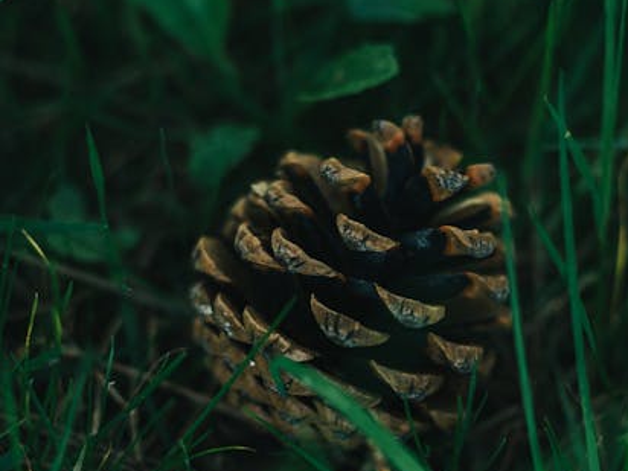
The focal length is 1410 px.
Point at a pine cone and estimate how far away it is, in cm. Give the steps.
Location: (357, 284)
Edge pixels: (217, 378), (497, 195)
Size in pixels = √((497 − 217)² + (378 − 195)²) = 334 px
Physical size ≈ 5.3 cm
Distance = focal length × physical size ÷ size in pixels = 1410 × 5.3 ÷ 334 = 22.4 cm
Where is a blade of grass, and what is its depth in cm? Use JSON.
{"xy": [581, 340], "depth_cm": 20.9}
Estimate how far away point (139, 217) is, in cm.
27.0
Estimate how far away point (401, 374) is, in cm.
21.6
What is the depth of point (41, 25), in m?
0.29
